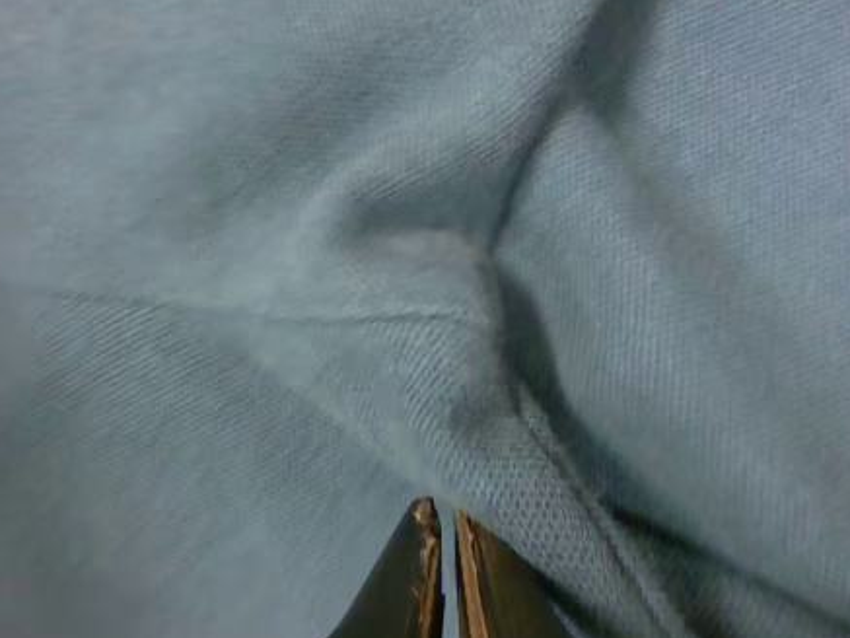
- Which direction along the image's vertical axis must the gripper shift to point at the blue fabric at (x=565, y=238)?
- Up
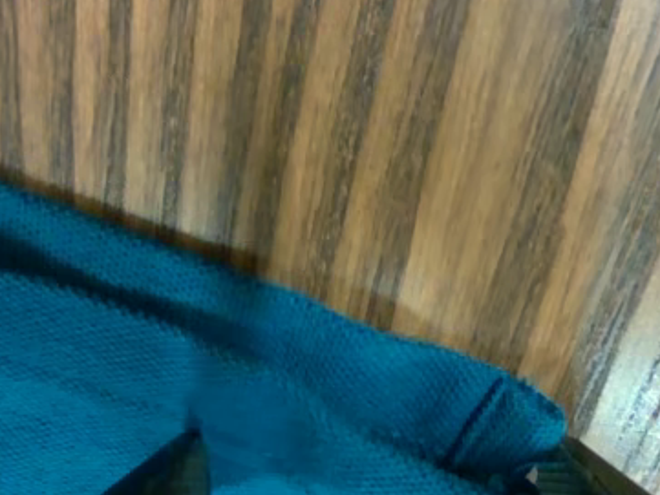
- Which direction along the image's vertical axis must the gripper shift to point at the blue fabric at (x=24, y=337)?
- Up
